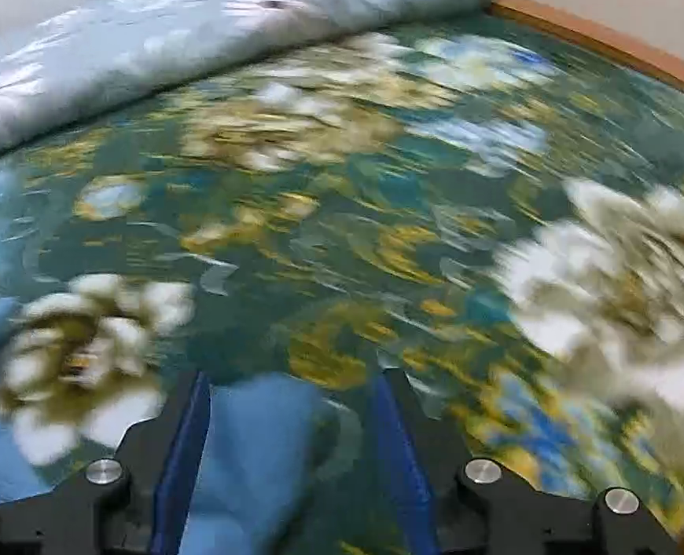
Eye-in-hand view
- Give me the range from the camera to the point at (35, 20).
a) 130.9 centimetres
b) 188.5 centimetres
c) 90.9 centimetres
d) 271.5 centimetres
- a)
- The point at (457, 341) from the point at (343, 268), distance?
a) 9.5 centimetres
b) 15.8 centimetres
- a)
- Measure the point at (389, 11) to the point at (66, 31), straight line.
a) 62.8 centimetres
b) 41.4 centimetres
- a)
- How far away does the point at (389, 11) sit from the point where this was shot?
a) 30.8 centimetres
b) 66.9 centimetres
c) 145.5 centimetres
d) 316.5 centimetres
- b)
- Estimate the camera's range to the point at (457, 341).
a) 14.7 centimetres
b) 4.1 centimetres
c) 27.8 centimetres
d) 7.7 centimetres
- c)
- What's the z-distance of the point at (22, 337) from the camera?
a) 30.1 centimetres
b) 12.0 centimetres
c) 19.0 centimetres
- a)
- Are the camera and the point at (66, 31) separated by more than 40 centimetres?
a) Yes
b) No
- a)
